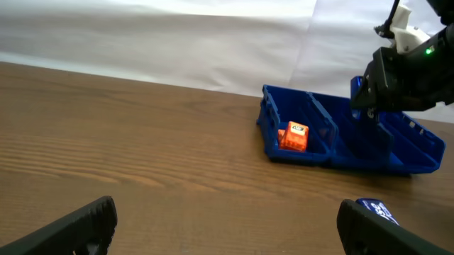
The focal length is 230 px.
- width of the orange candy at [294, 142] in scene (metres): 0.039
- camera depth of the orange candy at [294, 142] (metres): 0.385
